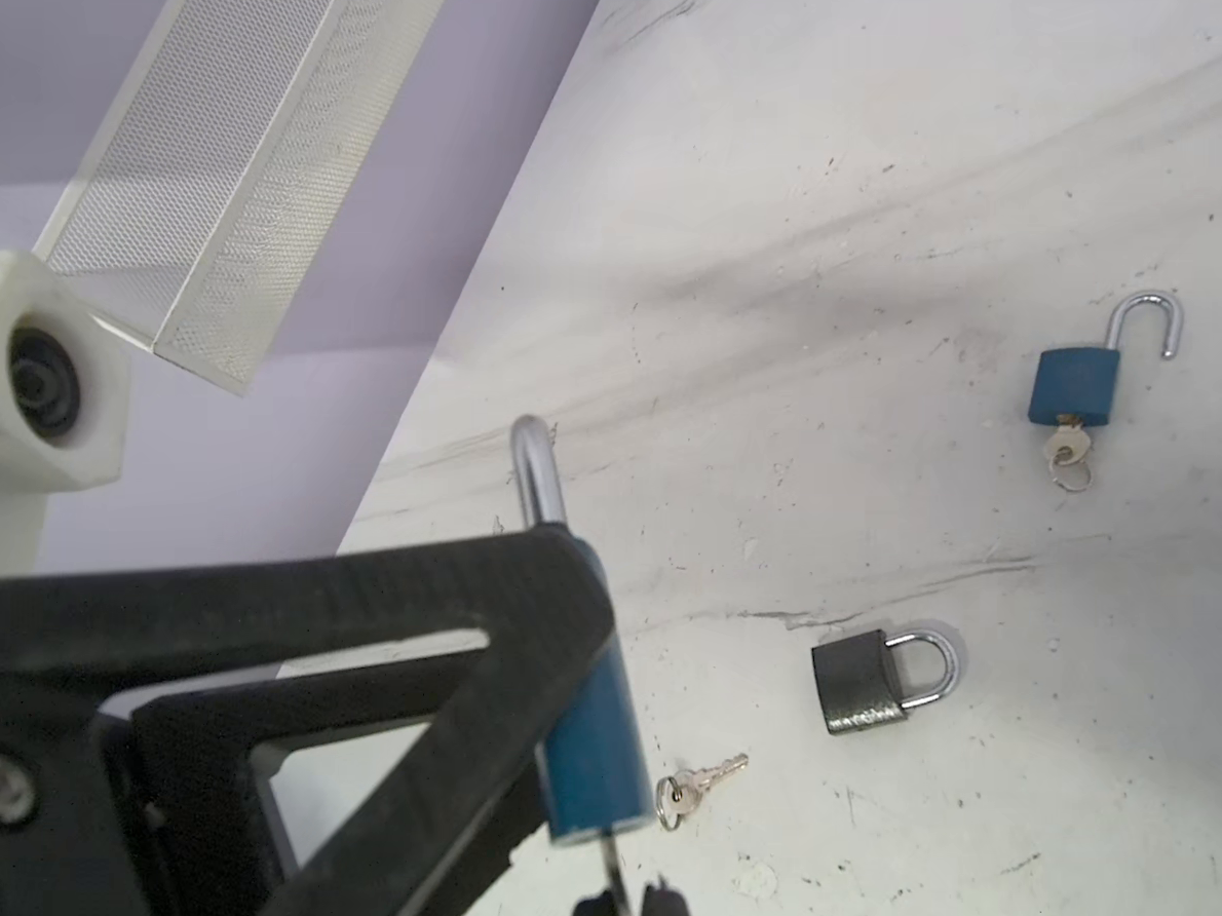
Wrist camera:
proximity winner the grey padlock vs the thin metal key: the grey padlock
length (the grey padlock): 5 cm
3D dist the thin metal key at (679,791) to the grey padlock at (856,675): 9 cm
